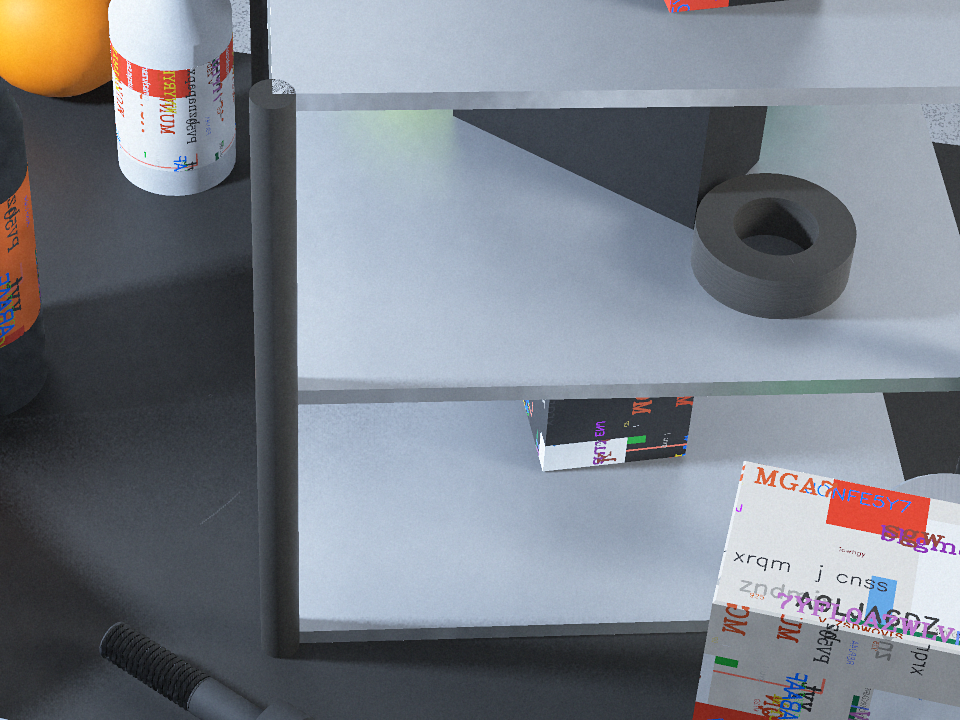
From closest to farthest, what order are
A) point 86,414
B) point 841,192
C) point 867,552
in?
1. point 867,552
2. point 841,192
3. point 86,414

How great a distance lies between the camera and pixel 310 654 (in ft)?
3.35

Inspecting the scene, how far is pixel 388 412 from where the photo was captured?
3.624 feet

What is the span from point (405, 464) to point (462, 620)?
3.37 inches

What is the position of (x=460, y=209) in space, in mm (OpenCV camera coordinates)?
(-7, -57, 994)

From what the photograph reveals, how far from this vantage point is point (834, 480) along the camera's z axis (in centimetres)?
80.8

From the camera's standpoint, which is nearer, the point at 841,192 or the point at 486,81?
the point at 486,81

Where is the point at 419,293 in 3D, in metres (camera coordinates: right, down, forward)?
(-0.022, -0.025, 0.961)

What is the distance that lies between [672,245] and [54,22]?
36.0 cm

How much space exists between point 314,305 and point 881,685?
0.28 metres

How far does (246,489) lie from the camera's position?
1080mm

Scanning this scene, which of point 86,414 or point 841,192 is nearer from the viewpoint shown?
point 841,192

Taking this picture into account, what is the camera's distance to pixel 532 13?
86.2cm

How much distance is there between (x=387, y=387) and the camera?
926 millimetres

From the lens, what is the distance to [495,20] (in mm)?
858

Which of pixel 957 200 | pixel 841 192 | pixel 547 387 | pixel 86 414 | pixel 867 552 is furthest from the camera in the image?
pixel 957 200

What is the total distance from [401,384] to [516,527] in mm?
153

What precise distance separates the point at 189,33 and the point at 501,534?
0.879ft

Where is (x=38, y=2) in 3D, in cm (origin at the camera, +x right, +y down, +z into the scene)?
(-20.3, -16.4, 119.8)

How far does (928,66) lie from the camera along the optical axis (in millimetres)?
851

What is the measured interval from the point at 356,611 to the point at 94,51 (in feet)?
1.08

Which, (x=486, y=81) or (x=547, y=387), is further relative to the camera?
(x=547, y=387)

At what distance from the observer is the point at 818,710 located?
796 mm
